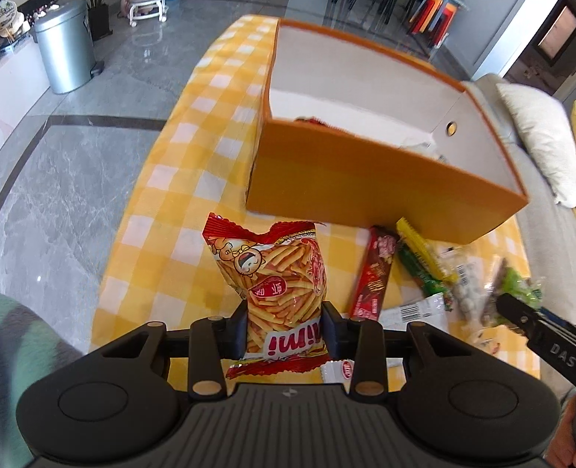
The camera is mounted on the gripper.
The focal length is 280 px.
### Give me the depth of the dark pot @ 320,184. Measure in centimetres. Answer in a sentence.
There isn't a dark pot in this view.

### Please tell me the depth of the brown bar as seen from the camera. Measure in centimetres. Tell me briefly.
Depth: 23.5 cm.

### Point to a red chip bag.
277,280

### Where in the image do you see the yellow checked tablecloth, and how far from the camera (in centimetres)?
169,202, 24.6 cm

